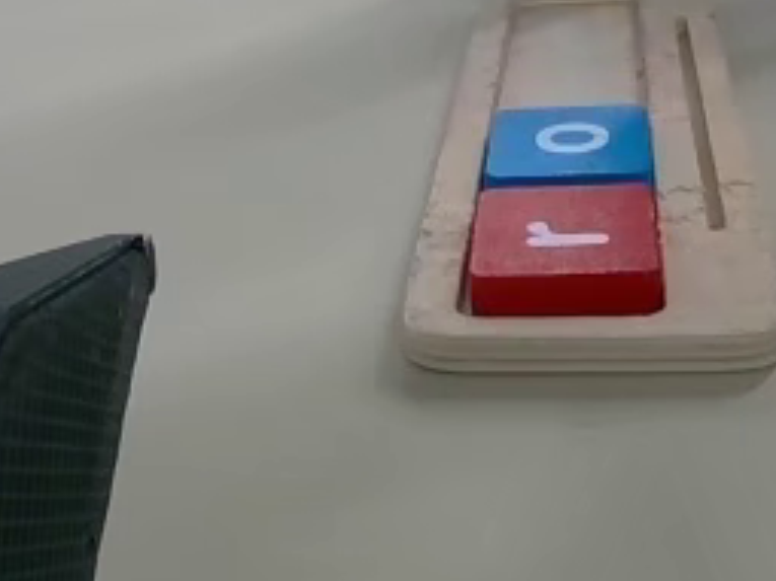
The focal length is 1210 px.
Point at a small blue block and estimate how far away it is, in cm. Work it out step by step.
Location: (543, 144)
Edges: (487, 147), (651, 144)
Size in the image = √((651 − 487)² + (147 − 144)²) = 164 px
Real size ≈ 3.1 cm
Distance from the camera = focal length × real size / size in the image = 1210 × 3.1 / 164 = 22.9 cm
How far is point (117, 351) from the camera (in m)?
0.095
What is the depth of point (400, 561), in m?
0.150
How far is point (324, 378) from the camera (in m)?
0.187
